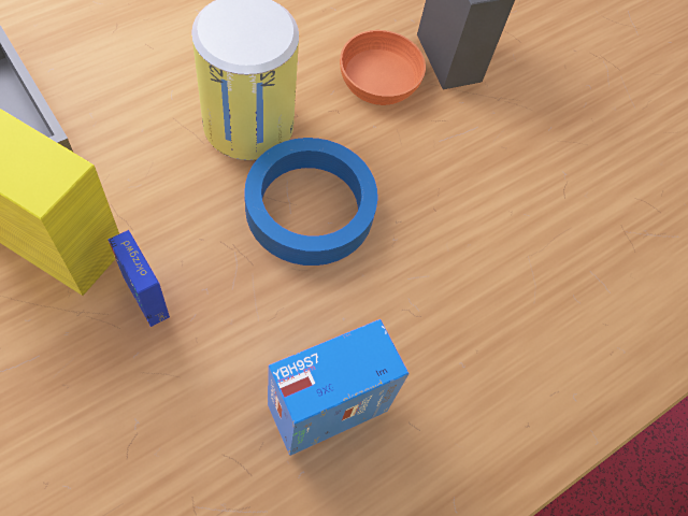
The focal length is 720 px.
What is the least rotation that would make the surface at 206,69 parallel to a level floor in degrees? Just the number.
90
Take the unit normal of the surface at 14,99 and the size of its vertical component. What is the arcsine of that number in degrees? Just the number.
90
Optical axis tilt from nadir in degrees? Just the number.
28
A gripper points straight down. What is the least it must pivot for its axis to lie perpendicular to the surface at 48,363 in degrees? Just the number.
0
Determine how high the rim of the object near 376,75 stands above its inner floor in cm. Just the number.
1.7
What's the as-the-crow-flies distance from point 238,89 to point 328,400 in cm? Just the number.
22.6
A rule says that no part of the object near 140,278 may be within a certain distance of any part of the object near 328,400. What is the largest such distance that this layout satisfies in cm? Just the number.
9.5
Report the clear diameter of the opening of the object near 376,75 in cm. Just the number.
7.1
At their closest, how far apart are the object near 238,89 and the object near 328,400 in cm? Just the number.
18.5
